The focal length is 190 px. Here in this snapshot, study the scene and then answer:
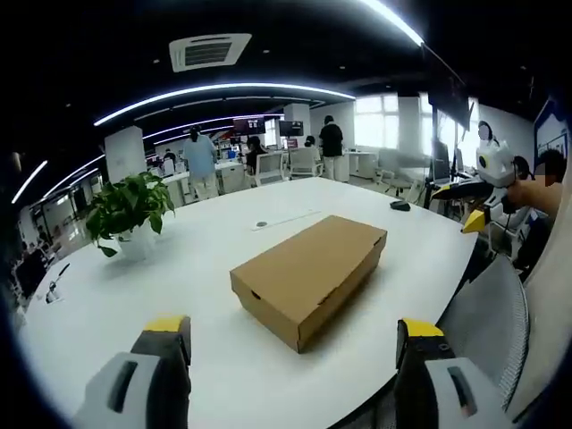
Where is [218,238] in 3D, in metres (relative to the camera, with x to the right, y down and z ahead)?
(-0.260, 0.017, 0.603)

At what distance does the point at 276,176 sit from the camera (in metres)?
2.62

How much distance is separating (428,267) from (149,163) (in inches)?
270.45

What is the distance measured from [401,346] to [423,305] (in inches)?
12.20

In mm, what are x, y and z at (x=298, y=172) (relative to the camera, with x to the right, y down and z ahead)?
(70, -1139, 3387)

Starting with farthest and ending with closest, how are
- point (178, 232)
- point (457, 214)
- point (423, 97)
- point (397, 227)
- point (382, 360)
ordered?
point (423, 97)
point (457, 214)
point (178, 232)
point (397, 227)
point (382, 360)

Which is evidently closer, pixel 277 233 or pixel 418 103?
pixel 277 233

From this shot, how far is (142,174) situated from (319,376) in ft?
2.23

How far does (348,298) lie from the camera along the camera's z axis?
12.66 inches

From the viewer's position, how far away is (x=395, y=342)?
23.8 cm

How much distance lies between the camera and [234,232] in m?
0.63

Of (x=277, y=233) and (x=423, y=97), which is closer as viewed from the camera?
(x=277, y=233)

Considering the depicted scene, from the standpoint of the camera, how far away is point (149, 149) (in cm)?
446.9

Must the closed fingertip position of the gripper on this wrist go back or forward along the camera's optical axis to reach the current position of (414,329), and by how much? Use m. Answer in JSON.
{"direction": "back", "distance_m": 0.046}

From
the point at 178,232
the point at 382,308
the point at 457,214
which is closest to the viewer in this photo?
the point at 382,308

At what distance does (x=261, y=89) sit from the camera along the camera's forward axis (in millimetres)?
3791

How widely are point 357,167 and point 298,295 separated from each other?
4.98 meters

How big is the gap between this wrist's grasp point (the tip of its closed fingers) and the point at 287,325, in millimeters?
121

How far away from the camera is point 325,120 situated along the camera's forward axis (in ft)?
10.29

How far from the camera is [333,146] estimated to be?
10.673 feet

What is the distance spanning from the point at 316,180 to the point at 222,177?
217.1 centimetres

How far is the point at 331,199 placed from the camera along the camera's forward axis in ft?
2.90

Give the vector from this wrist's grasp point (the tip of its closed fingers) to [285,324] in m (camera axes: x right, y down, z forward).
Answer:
(-0.010, 0.070, 0.103)

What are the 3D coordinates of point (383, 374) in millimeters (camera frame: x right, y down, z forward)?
(129, 204, 194)

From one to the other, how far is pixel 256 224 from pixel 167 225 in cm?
47.0

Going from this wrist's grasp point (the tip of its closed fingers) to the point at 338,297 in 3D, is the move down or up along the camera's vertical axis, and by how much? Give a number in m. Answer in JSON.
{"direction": "down", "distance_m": 0.047}

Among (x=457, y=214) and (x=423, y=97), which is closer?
(x=457, y=214)
